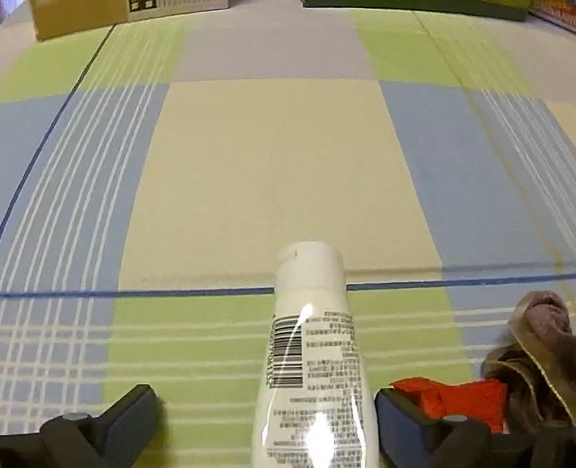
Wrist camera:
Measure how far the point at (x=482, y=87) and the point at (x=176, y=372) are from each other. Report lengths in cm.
Just about 30.5 cm.
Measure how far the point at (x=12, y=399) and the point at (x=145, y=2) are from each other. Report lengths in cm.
Just about 35.1 cm.
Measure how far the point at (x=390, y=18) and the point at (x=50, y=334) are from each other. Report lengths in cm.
Just about 39.4 cm.
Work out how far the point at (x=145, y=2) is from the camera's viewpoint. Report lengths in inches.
Depth: 14.4 in.
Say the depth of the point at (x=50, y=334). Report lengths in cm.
Roughly 17.1 cm.
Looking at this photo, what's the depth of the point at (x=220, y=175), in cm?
Somewhere near 23.9 cm.
